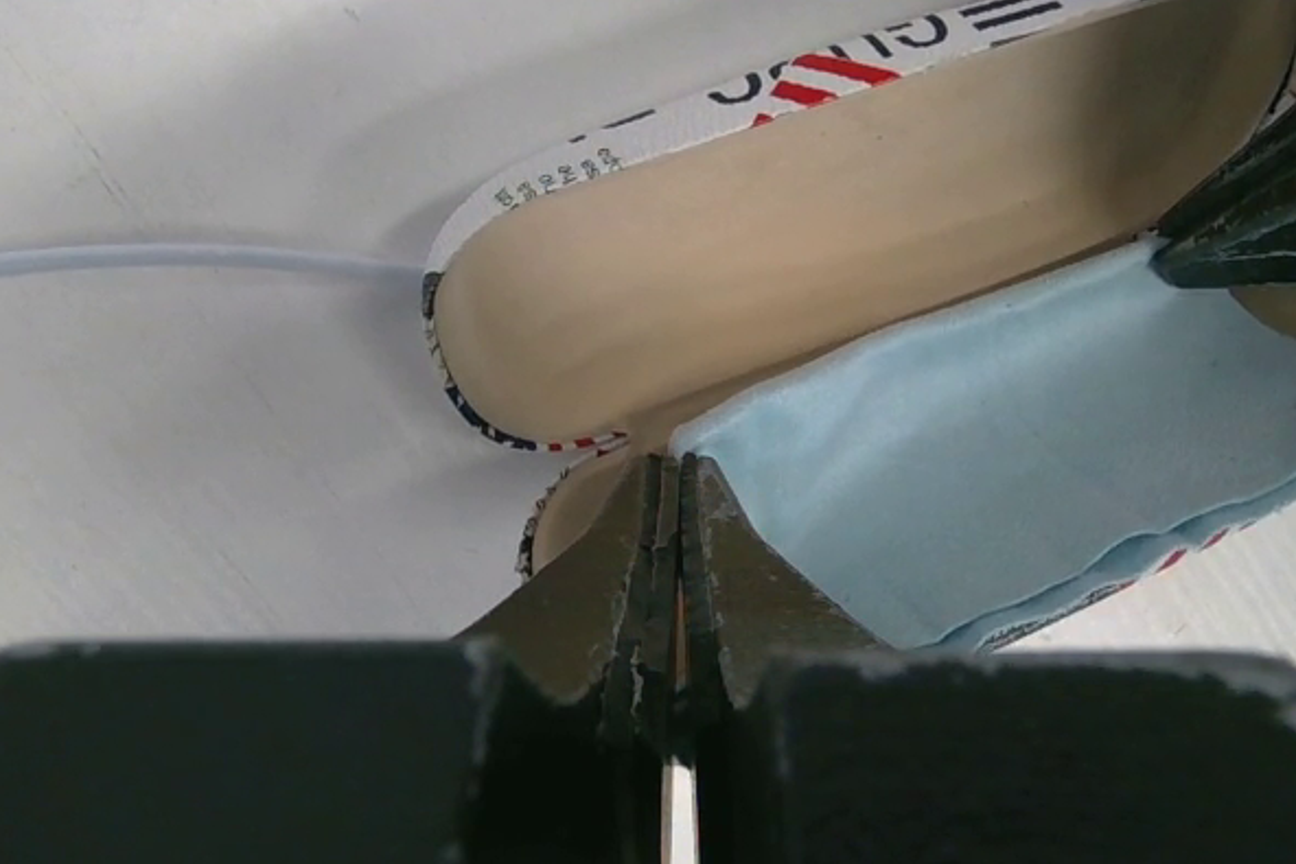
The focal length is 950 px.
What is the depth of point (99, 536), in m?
0.162
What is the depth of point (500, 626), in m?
0.080
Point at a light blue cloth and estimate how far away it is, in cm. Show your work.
Position in the image: (977, 466)
Opposite edges: (992, 296), (1118, 580)
Size in pixels = √((1118 - 992)² + (580 - 296)²) = 311 px
Actual size ≈ 5.5 cm
Distance = focal length × actual size / size in pixels = 950 × 5.5 / 311 = 16.8 cm
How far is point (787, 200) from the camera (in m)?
0.173
